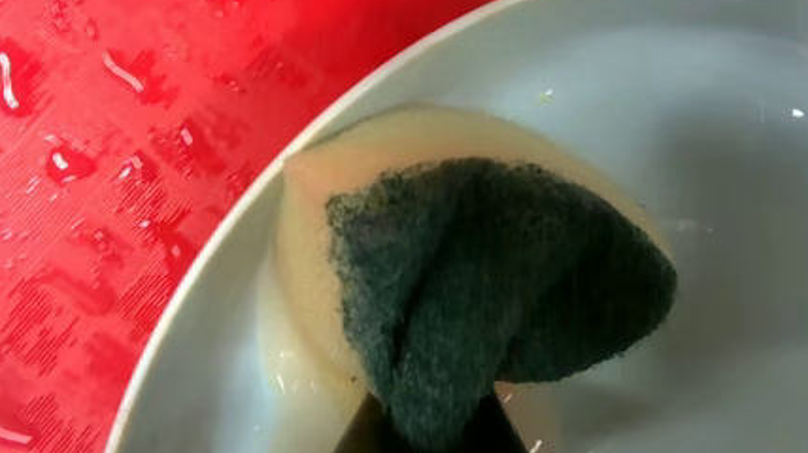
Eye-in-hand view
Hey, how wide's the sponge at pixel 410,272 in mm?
Around 56 mm across.

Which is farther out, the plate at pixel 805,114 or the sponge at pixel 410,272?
The plate sits farther back.

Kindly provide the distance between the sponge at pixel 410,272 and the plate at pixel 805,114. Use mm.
It's about 77 mm.

